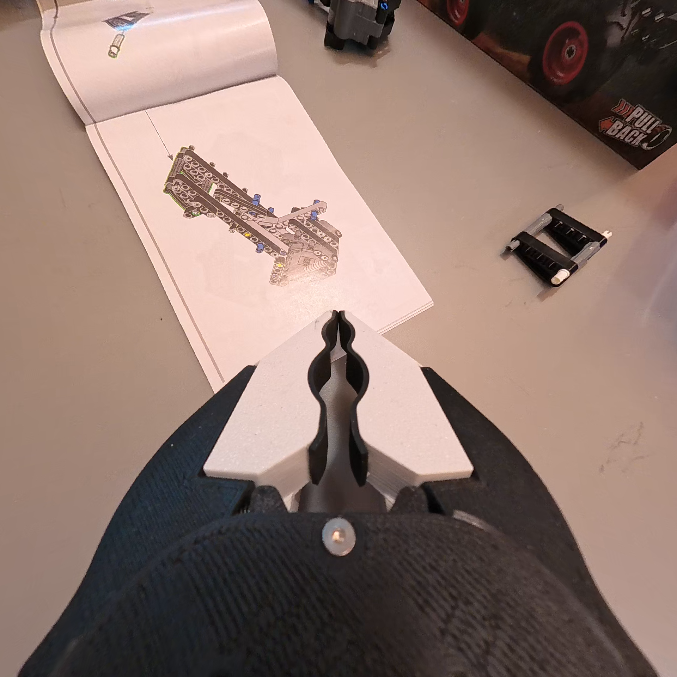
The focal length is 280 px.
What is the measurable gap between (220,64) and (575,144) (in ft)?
0.858

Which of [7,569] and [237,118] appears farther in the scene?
[237,118]

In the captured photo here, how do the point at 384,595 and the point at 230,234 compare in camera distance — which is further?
the point at 230,234

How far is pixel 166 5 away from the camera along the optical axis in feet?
0.673

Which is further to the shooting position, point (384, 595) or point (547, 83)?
point (547, 83)

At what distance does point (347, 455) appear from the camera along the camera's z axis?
5.41 inches

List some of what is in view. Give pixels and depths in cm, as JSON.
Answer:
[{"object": "dark printed cardboard box", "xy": [586, 73], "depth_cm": 20.4}]

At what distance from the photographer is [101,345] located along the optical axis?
0.455 feet

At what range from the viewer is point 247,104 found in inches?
7.45

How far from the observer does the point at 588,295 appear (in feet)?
0.591

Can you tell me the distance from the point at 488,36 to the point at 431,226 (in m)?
0.188

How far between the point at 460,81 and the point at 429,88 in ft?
0.098

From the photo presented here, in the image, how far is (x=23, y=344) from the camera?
0.135 m

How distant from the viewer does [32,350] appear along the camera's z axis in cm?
13.5

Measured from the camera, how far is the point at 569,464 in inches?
5.85

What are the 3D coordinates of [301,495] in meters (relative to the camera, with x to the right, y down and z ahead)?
(-0.017, 0.073, 0.131)

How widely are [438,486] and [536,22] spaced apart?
12.64 inches

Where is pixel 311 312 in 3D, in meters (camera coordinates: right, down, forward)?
(-0.015, -0.014, 0.156)
